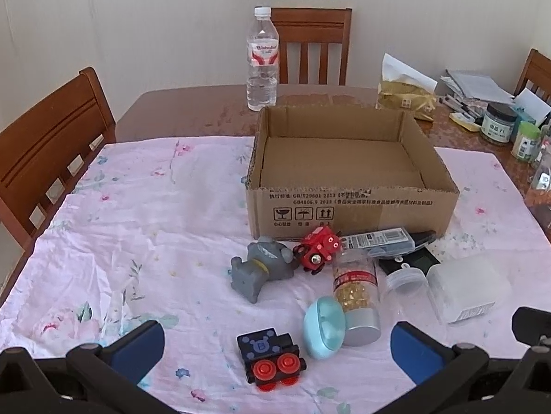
Q: How wide is the red toy located at (317, 249) from the gripper's point of view?
A: Looks like 0.048 m.
Q: Any idea how far the floral pink cloth located at (146, 237) is from the grey elephant toy located at (270, 259)?
A: Somewhere around 0.177 m.
Q: What distance is the cardboard box located at (352, 169) from the camera at?
A: Somewhere near 0.519 m.
Q: I'd like the distance from the camera to the red toy located at (317, 249).
A: 0.357 m or so.
Q: Which has the larger distance to the camera, the grey elephant toy located at (270, 259) or the floral pink cloth?
A: The floral pink cloth is the more distant one.
